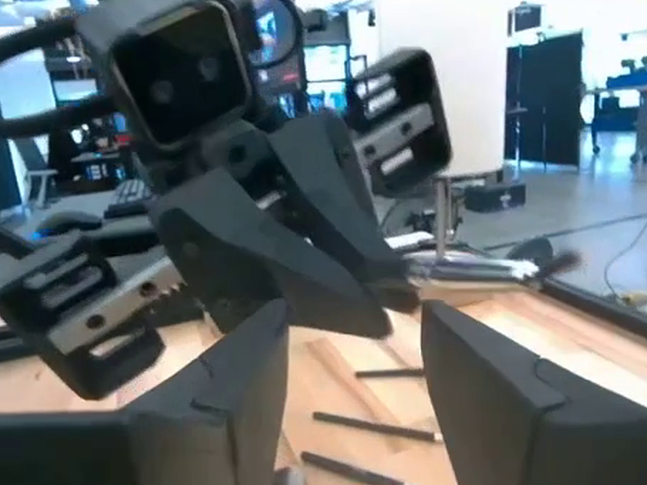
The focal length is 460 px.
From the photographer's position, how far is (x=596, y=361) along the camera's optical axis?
45.6cm

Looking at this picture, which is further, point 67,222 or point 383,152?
point 67,222

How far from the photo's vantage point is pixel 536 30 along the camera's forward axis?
4.172 meters

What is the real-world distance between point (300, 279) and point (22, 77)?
16.656 ft

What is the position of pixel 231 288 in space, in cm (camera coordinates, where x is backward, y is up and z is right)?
(-15.0, -1.5, -3.0)

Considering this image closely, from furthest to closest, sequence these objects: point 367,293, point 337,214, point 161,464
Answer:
point 337,214
point 367,293
point 161,464

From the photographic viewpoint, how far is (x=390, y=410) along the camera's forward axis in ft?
1.343

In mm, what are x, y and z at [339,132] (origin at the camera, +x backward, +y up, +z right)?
(-171, 40, 6)

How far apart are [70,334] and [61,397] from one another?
38.4 cm

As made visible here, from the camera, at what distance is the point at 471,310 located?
0.587m

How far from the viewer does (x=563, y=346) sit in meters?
0.489

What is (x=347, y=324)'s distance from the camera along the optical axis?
0.125 meters

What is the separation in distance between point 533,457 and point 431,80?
0.165 meters

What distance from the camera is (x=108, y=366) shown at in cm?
17.1

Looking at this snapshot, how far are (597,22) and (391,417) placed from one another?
15.763 ft

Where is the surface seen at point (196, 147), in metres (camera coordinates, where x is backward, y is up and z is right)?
(-0.177, 0.037, -0.049)

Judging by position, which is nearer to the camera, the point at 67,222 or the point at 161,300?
the point at 161,300

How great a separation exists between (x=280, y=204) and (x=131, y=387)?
1.300 feet

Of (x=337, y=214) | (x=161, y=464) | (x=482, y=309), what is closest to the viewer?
(x=161, y=464)

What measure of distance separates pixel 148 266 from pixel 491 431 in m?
0.132

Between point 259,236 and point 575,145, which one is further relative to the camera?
point 575,145

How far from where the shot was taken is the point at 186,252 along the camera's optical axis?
0.494 ft

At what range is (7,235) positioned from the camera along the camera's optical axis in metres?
0.537
